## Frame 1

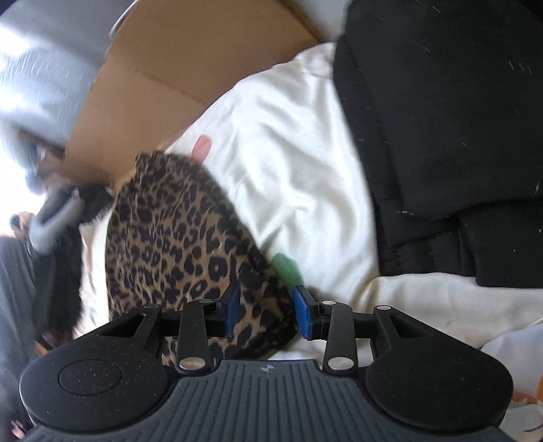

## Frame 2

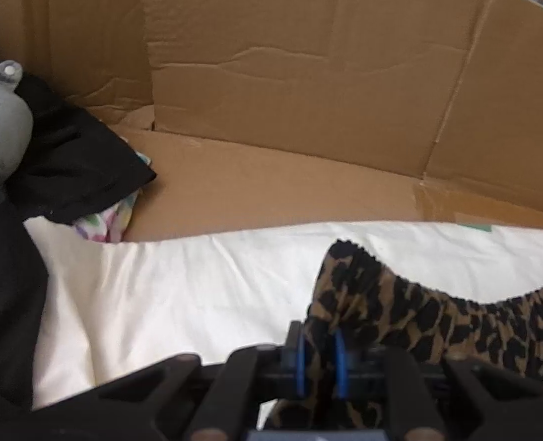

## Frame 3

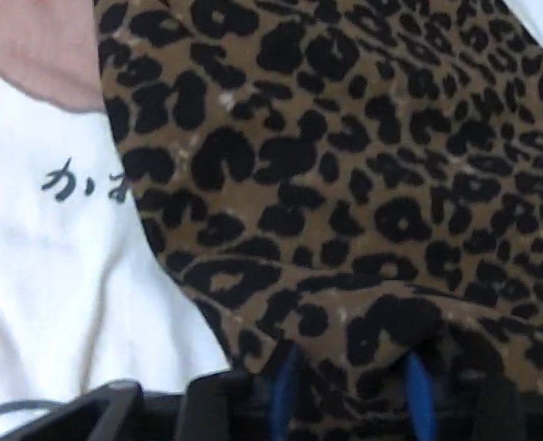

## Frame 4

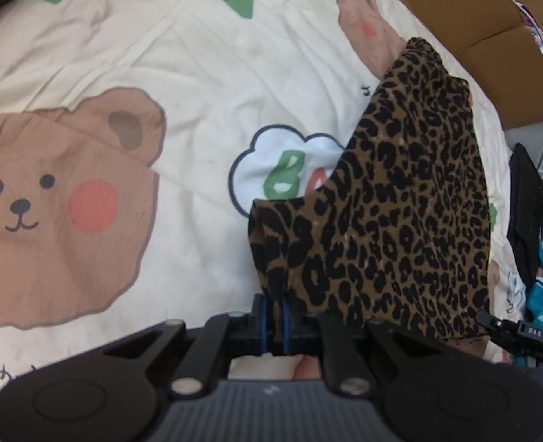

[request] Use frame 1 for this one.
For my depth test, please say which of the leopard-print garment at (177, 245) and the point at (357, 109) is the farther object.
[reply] The leopard-print garment at (177, 245) is deeper.
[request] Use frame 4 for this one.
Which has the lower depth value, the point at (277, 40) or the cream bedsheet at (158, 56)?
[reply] The cream bedsheet at (158, 56) is nearer the lens.
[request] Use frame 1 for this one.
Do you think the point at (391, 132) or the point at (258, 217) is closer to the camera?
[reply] The point at (391, 132), by the look of it.
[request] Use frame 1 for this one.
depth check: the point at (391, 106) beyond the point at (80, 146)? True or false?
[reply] false
